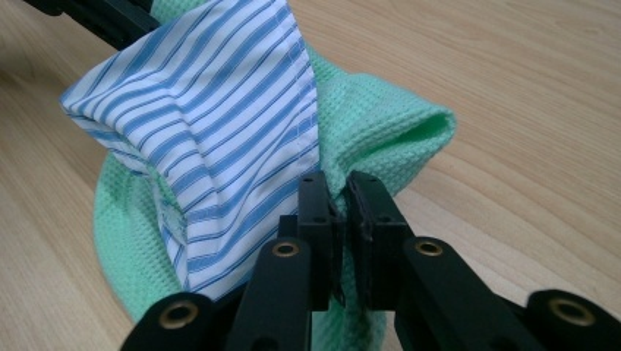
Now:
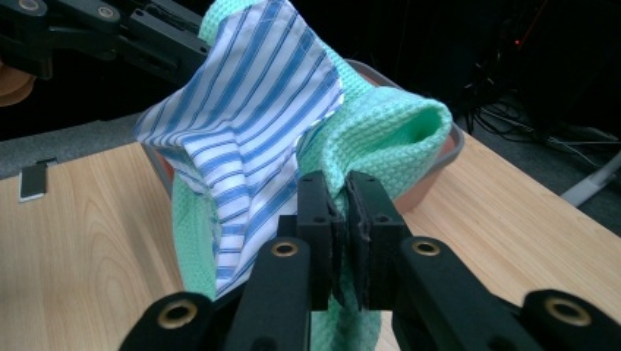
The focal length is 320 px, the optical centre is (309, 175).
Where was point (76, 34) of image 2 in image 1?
moved
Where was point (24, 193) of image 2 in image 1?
out of view
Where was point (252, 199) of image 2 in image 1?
moved
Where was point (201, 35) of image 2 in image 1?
moved
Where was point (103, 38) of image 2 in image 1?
moved
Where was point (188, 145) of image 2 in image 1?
moved
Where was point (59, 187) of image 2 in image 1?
out of view
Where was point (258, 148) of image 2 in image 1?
moved
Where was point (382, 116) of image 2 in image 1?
moved
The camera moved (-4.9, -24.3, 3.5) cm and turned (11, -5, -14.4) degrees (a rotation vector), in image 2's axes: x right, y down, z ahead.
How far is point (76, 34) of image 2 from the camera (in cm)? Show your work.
Same point in image 1: it moved, so can't triangulate
Depth ≈ 11.2 cm
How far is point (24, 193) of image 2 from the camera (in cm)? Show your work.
Same point in image 1: out of view, so can't triangulate
Depth ≈ 32.2 cm
